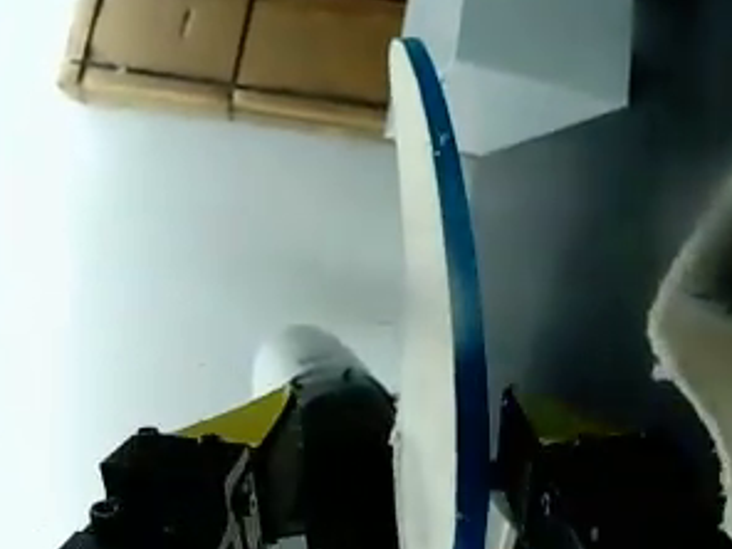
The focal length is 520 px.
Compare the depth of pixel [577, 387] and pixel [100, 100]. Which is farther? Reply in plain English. When pixel [577, 387] and pixel [100, 100] are compared by camera distance, the farther is pixel [100, 100].
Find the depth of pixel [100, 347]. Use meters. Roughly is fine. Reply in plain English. From the viewpoint of this photo, pixel [100, 347] is 1.6m away.
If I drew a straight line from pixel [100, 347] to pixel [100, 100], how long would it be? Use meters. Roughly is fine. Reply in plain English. Pixel [100, 347] and pixel [100, 100] are 0.8m apart.
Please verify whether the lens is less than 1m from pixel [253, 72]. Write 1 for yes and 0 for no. 0
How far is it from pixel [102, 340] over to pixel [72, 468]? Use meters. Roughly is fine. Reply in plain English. A string stretched from pixel [102, 340] to pixel [72, 468] would measure 0.5m.
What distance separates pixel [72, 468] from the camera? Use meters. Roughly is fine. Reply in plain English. The depth of pixel [72, 468] is 1.6m.
